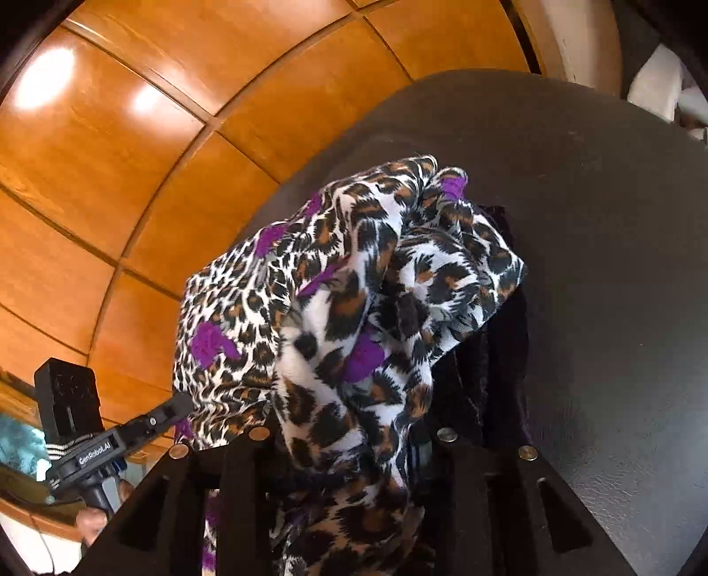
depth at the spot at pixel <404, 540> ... 6.5 cm
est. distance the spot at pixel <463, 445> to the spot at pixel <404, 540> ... 3.9 cm
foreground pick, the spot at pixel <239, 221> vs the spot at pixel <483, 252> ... the spot at pixel <483, 252>
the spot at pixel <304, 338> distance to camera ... 7.1 cm
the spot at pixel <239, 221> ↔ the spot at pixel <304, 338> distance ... 49.6 cm
